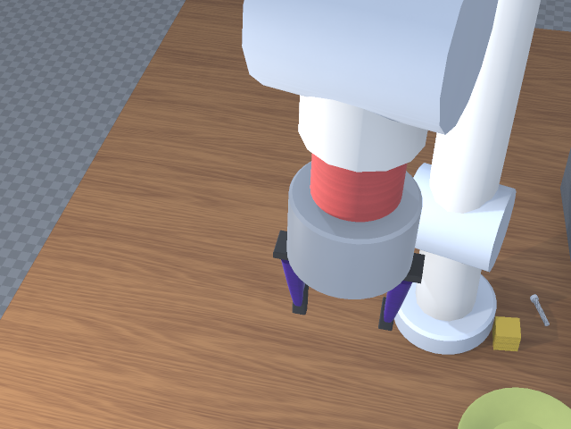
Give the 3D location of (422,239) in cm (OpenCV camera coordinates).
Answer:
(14.2, 2.6, 89.7)

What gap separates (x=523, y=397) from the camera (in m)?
0.945

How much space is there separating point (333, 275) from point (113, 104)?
1980 millimetres

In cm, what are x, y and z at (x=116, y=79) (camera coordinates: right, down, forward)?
(-48.1, -38.2, 245.9)

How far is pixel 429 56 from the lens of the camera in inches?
14.63

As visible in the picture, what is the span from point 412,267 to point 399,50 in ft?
0.627

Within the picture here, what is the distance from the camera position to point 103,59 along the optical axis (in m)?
2.528

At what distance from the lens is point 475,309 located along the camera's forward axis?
1004mm

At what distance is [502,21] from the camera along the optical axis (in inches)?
29.26

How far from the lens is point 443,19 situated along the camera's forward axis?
367 millimetres

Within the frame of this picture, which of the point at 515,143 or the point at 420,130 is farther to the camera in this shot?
the point at 515,143

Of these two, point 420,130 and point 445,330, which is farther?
point 445,330

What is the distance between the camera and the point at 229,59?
1409 millimetres

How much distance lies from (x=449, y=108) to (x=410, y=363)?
25.15 inches

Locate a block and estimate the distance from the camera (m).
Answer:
(506, 333), 0.988 m

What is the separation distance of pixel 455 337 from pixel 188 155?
488 mm

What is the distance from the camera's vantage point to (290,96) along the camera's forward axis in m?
1.338

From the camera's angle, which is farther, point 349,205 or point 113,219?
point 113,219
